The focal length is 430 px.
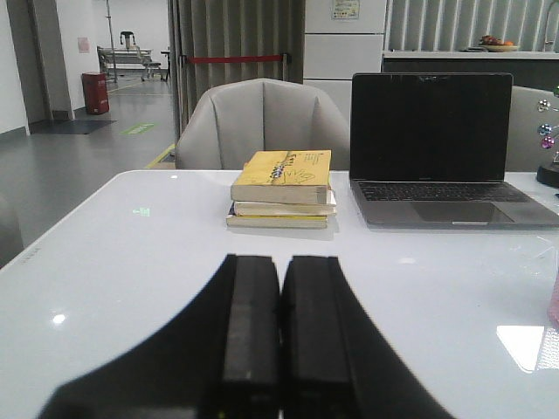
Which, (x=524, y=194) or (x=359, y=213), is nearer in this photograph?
(x=359, y=213)

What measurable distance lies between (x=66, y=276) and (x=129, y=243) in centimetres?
10.0

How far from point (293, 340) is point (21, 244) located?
0.82 metres

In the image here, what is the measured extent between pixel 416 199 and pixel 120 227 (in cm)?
48.7

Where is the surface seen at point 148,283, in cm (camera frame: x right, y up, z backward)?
(-15.4, -10.8, -49.9)

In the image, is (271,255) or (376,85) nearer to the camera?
(271,255)

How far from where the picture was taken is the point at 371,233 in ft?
2.07

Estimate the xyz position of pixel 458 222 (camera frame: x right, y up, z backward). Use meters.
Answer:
(0.269, -0.048, -0.648)

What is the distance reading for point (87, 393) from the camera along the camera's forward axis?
64 mm

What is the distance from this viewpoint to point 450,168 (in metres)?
0.84

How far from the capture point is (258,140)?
3.979ft

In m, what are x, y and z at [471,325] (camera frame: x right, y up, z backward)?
(0.189, -0.134, -0.427)

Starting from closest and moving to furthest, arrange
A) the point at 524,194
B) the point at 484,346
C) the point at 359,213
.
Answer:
the point at 484,346
the point at 359,213
the point at 524,194

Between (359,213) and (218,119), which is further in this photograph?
(218,119)

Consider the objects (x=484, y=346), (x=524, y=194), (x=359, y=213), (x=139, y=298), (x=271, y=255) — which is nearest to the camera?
(x=484, y=346)

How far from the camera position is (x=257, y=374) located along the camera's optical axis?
0.247ft

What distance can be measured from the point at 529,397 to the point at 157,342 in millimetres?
367

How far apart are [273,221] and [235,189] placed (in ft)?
0.25

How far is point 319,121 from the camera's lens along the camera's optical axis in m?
1.18

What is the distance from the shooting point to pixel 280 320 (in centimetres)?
9.3

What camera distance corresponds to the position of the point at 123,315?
44.1 centimetres

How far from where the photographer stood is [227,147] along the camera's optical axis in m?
1.17

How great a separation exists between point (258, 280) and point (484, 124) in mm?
831
